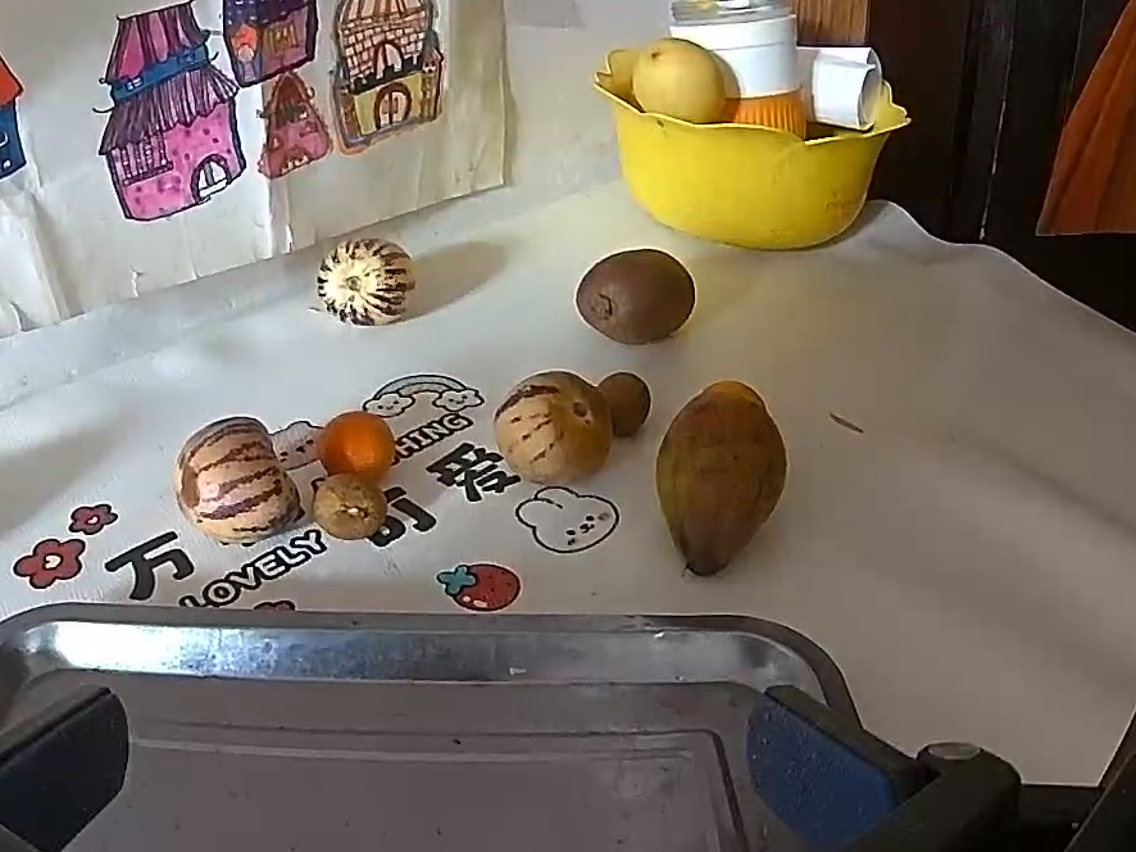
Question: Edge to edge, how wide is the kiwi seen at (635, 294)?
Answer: About 6.3 cm

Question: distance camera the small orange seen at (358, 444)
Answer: About 40.7 cm

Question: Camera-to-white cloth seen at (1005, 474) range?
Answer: About 40.1 cm

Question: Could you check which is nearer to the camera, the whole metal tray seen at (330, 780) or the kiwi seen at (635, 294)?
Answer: The whole metal tray

